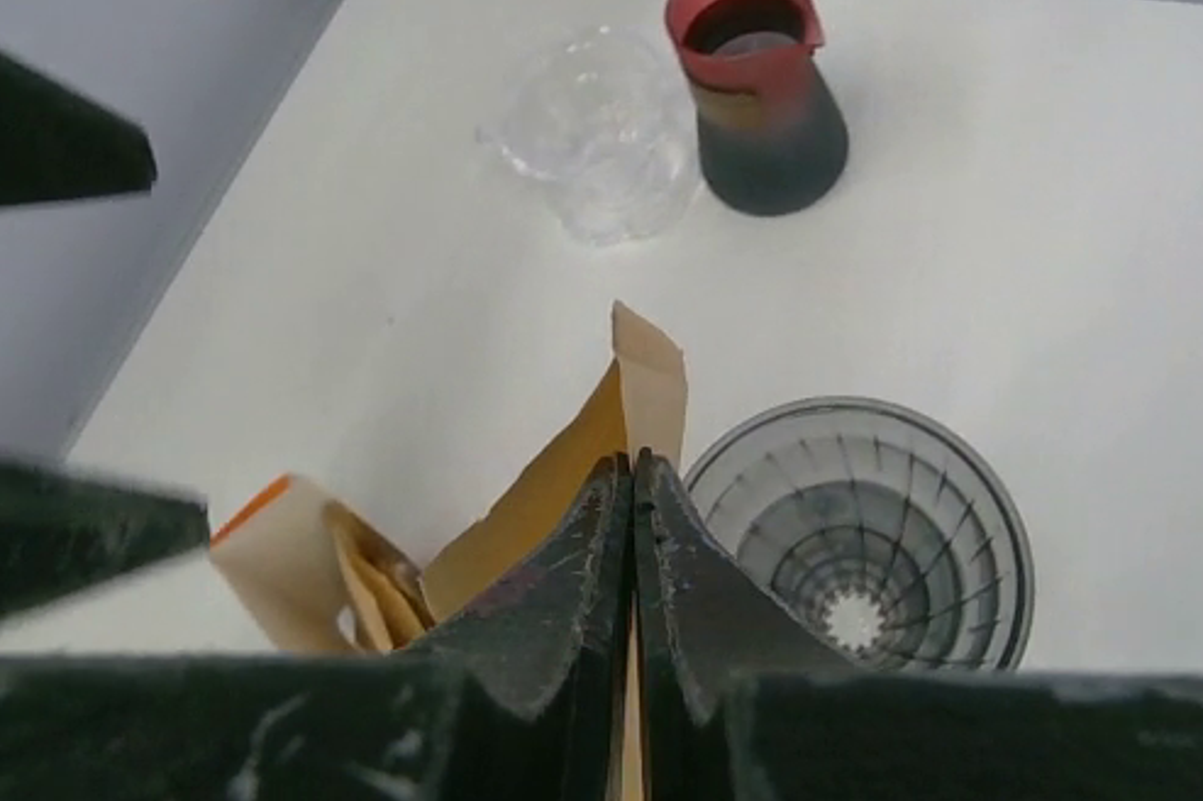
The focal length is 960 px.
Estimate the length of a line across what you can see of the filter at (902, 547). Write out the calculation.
Physical size ≈ 9.8 cm
Edge pixels: (752, 420), (1022, 649)
Size in the image = √((1022 − 752)² + (649 − 420)²) = 354 px
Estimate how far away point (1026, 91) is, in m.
0.558
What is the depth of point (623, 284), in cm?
57.6
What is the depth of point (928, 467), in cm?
28.6
